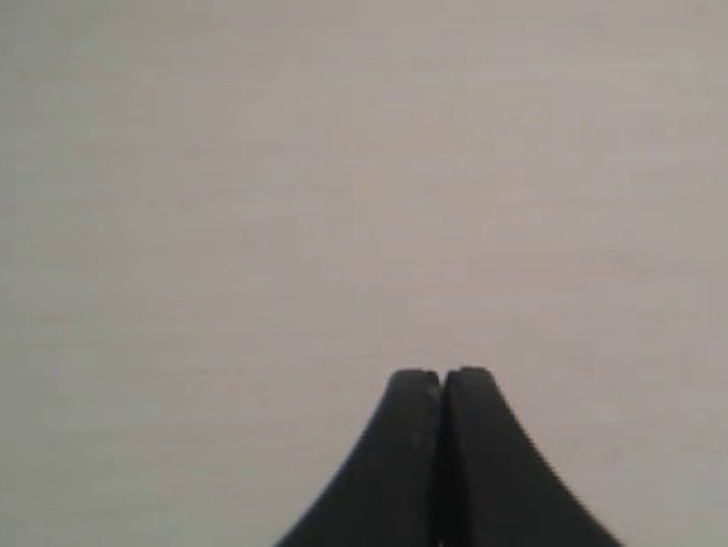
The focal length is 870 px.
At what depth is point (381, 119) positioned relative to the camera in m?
0.47

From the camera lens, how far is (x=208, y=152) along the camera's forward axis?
0.45 meters

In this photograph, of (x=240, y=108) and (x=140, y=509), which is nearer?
(x=140, y=509)

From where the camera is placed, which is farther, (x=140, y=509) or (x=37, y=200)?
(x=37, y=200)

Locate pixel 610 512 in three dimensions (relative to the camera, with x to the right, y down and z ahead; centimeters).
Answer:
(8.1, 7.8, 28.9)

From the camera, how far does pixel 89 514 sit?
299 mm

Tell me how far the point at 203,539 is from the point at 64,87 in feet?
0.98

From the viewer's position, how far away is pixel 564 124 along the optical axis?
17.96 inches

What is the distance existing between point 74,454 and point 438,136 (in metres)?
0.23

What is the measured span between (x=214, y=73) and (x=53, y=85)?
0.284ft

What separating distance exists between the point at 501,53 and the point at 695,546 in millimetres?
323

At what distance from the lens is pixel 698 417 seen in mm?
315

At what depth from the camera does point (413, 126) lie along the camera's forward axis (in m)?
0.46

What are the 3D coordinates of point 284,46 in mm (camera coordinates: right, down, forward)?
(-49, -138, 526)

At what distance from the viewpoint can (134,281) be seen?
37.8 centimetres

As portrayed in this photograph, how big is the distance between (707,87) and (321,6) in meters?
0.25

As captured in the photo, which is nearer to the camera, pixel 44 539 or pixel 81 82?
pixel 44 539

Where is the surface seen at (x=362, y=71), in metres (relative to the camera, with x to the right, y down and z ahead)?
(-0.001, -0.118, 0.503)

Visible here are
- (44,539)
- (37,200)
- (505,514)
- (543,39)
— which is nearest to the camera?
(505,514)

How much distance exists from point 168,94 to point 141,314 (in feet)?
0.56

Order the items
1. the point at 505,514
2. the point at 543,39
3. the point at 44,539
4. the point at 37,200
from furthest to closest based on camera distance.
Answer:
the point at 543,39
the point at 37,200
the point at 44,539
the point at 505,514

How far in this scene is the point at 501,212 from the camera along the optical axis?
403 millimetres

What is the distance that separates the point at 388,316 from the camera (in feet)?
1.17
